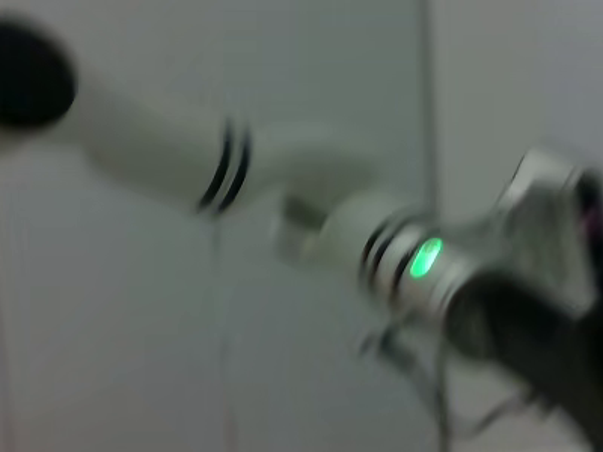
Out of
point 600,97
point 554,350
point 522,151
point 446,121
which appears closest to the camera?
point 554,350

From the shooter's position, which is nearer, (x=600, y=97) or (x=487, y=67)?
(x=600, y=97)

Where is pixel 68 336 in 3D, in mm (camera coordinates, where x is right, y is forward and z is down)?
(-390, 1542, 187)

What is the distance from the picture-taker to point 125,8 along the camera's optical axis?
4.827ft

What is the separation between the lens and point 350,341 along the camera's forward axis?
153.9 cm

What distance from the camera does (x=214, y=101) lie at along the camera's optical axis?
1490mm

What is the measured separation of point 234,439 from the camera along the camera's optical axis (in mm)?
1563

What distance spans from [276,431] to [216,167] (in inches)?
46.09

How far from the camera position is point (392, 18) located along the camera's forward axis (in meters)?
1.47

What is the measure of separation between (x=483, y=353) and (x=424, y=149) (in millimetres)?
1137

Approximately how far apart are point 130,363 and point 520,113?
2.629 ft

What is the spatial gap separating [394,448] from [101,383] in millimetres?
512

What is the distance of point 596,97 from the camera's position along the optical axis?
0.93 metres

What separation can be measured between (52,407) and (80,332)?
0.460 ft

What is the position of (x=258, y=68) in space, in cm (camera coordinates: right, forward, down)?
(-6.9, 148.3, -25.3)

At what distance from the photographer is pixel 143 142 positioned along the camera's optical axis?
1.437 ft

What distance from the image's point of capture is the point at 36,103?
15.98 inches

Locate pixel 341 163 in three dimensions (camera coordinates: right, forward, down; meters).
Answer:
(0.021, 0.478, -0.033)

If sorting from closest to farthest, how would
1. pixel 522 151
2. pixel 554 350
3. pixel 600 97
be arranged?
pixel 554 350, pixel 600 97, pixel 522 151

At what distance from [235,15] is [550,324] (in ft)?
3.95

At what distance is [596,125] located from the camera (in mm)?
932

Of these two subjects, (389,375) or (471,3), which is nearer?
(471,3)

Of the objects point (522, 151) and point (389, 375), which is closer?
point (522, 151)
